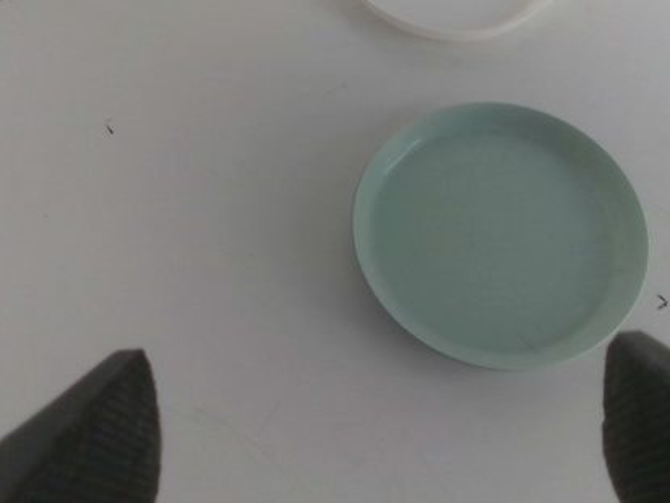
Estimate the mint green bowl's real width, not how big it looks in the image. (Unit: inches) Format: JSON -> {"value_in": 7.3}
